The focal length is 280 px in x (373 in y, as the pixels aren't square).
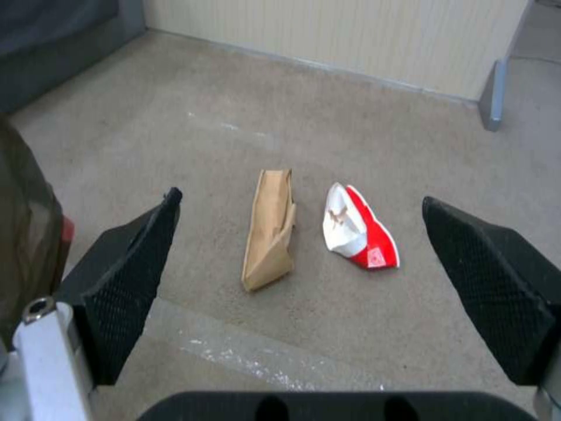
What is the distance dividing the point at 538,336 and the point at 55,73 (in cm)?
102.8

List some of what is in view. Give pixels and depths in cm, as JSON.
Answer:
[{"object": "bag", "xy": [271, 228], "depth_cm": 47.2}]

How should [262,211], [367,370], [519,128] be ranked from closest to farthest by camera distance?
[367,370], [262,211], [519,128]

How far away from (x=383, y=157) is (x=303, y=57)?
47.1 centimetres

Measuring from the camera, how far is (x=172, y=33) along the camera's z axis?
1092mm

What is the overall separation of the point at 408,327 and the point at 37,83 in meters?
0.954

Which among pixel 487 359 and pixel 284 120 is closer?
pixel 487 359

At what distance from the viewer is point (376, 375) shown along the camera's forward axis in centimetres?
38.5

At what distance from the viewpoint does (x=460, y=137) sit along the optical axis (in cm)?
80.2

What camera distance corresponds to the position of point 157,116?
742mm

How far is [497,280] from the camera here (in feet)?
0.262

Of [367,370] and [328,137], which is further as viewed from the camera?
[328,137]

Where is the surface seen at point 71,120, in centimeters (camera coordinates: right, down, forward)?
(-52.0, -17.2, 70.2)

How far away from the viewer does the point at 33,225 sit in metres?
0.246

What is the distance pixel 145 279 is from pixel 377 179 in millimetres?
618

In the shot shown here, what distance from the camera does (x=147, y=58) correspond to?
3.141 feet

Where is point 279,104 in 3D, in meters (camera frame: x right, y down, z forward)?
(-0.008, -0.235, 0.830)

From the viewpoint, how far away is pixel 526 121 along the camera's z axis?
89.2 cm
